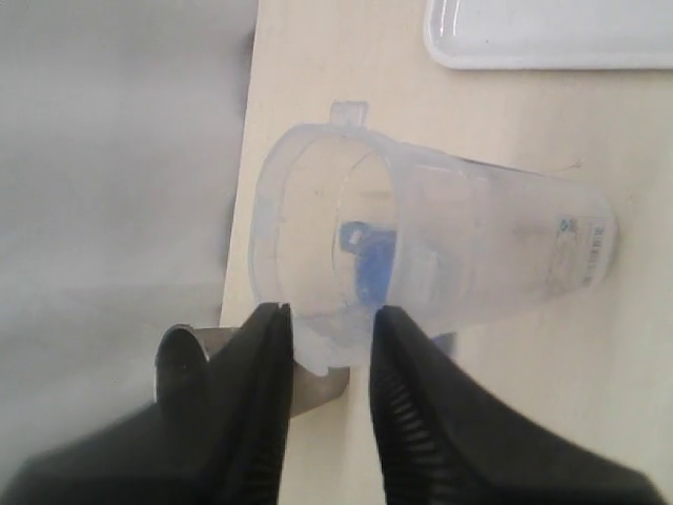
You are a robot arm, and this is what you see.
From the lens, the grey metal cup at (184, 359) is about 382 millimetres away.
The image puts pixel (321, 420) at a depth of 426 millimetres.
A straight line from pixel (321, 420) to the grey metal cup at (184, 359) would be 125 millimetres long.
With pixel (658, 254) set to zero depth, pixel (282, 57) sits at 230 millimetres.
Pixel (224, 147) lies at roughly 519 millimetres from the camera.
The camera sees pixel (190, 195) at a depth of 505 millimetres.
